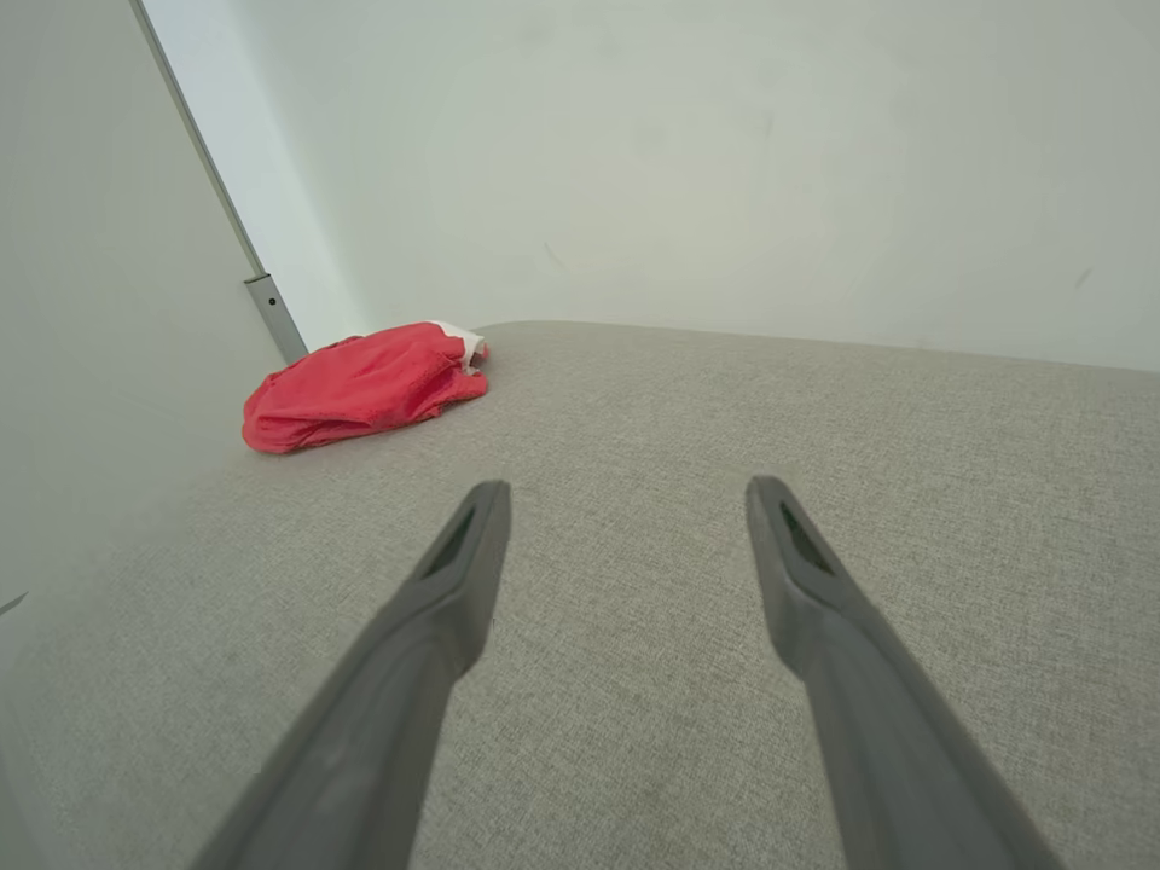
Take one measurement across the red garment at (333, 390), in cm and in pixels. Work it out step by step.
Real size ~ 16.1 cm
Edge pixels: (244, 411), (462, 362)
Apparent size = sqrt((462 - 244)**2 + (411 - 362)**2) = 223 px
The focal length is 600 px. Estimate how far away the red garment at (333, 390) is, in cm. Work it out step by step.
Depth = focal length * real size / apparent size = 600 * 16.1 / 223 = 43.3 cm
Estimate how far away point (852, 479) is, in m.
0.265
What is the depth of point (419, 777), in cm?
6.8
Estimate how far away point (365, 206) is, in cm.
94.8
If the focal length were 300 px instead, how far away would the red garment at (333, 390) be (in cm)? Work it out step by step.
Depth = focal length * real size / apparent size = 300 * 16.1 / 223 = 21.7 cm
